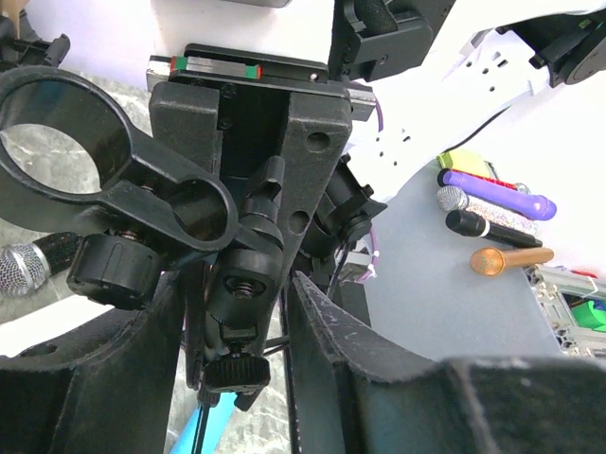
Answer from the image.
[request] Along the direction of approach, how far does the silver grille at <19, 268> lie ahead of the tips? A rough figure will do.
[reply] 5 inches
[request] Is the silver grille at <19, 268> leftward or rightward of the gripper?
A. left
B. right
[reply] A.
[request] What's the camera depth reading for the swivel joint at <240, 285>?
A. 8 inches
B. 4 inches
[reply] B.
